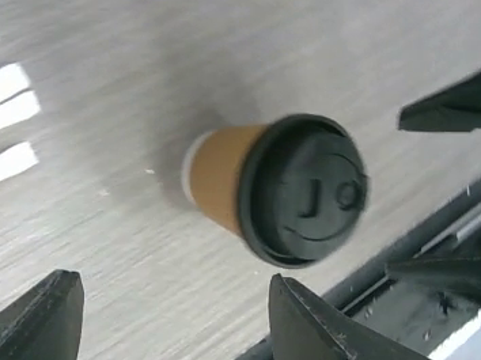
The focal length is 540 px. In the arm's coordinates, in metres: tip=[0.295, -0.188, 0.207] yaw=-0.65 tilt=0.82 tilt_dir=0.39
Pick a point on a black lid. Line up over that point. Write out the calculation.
Black lid: at (303, 186)
Spot straight below the gripper: (19, 191)
Offset right in the picture ~ 0.127 m
Offset up in the picture ~ 0.008 m
Picture right, in the arm's axes = (cos(yaw), sin(yaw)) = (cos(-0.65), sin(-0.65)) = (0.796, -0.605)
Picture up, in the arm's axes = (-sin(yaw), cos(yaw)) = (0.605, 0.796)
Move = offset right * picture right + offset up * picture up = 0.127 * (0.796, -0.605) + 0.008 * (0.605, 0.796) = (0.106, -0.070) m
Goal = tip + move = (0.295, -0.188) + (0.106, -0.070) = (0.401, -0.258) m
Distance to move = sqrt(0.106**2 + (-0.070)**2) = 0.127 m
Lined up to begin with (within 0.02 m)? 0.127 >= 0.02, so no
